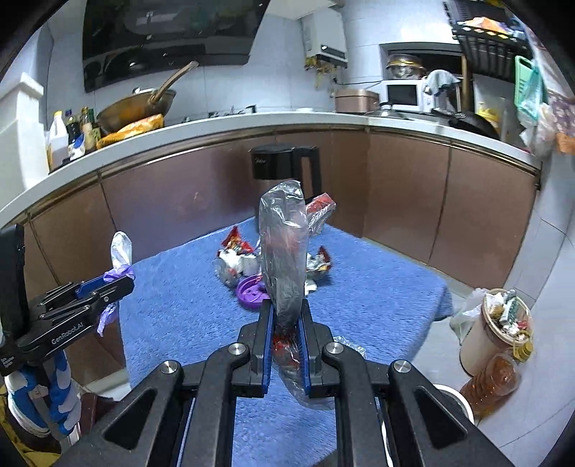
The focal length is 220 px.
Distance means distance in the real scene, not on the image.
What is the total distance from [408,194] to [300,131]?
2.053 feet

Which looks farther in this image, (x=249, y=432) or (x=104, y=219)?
(x=104, y=219)

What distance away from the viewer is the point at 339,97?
1.227m

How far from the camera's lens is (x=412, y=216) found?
989 millimetres

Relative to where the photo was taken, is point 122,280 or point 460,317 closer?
point 122,280

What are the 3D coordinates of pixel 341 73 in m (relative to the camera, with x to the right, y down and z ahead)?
(0.477, -1.448, 1.348)

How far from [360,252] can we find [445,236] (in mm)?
701

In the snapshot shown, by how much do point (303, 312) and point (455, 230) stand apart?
1079mm

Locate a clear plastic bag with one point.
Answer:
(284, 252)

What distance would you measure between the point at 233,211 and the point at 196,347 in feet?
1.563

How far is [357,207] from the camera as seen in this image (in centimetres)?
115.6

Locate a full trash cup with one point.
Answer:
(500, 323)

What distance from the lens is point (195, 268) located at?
0.510 m

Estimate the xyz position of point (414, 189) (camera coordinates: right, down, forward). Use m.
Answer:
(0.642, -0.296, 0.918)

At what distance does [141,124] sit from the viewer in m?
0.473

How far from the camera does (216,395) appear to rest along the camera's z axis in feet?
0.177

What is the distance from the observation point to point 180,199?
57.0cm

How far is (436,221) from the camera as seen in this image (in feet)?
2.897

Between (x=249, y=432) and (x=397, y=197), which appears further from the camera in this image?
(x=397, y=197)
